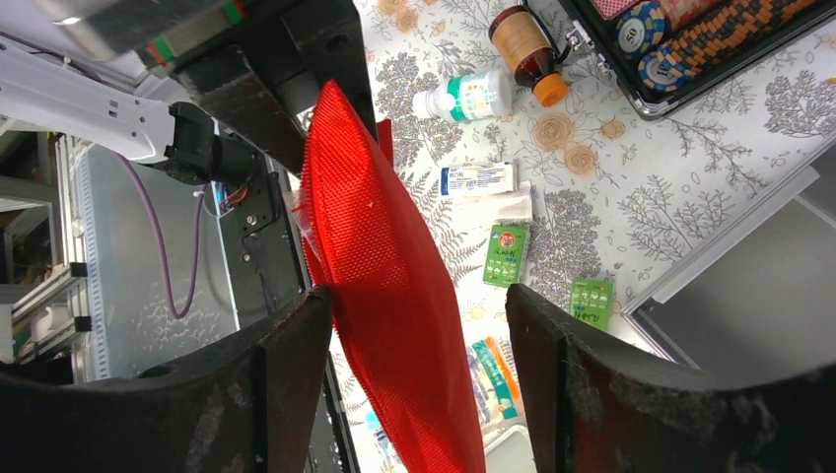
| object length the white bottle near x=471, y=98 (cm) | 11 |
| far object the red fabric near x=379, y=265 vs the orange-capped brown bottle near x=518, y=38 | orange-capped brown bottle |
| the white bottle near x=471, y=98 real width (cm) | 4 |
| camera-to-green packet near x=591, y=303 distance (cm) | 37 |
